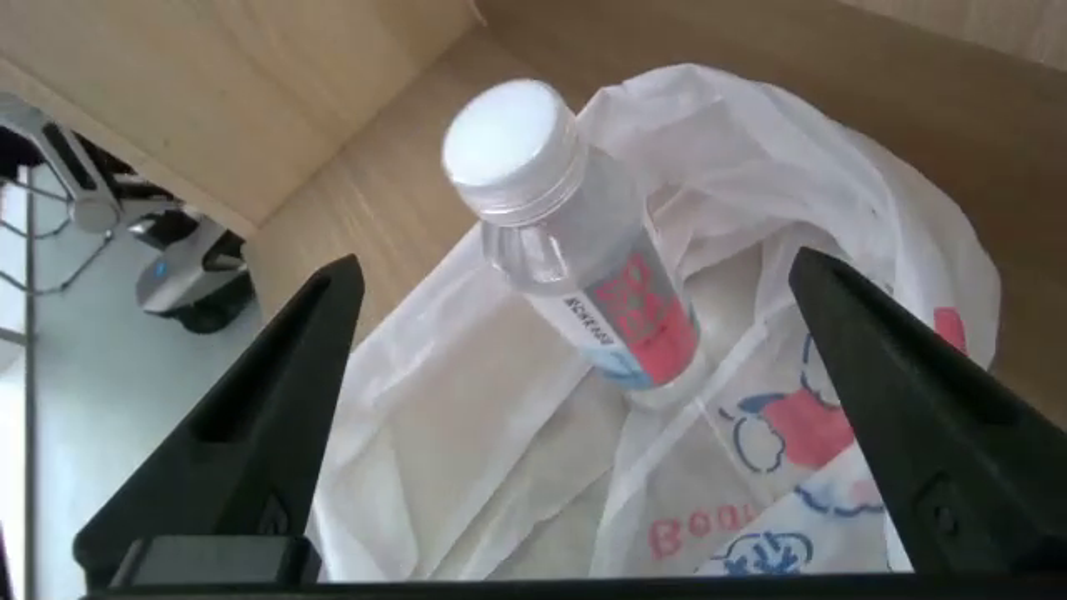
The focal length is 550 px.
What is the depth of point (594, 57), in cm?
45.9
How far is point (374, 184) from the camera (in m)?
0.50
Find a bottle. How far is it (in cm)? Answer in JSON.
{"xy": [551, 192], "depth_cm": 14.9}
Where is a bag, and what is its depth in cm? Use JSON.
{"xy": [497, 475], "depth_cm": 30.3}
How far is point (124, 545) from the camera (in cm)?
6.1
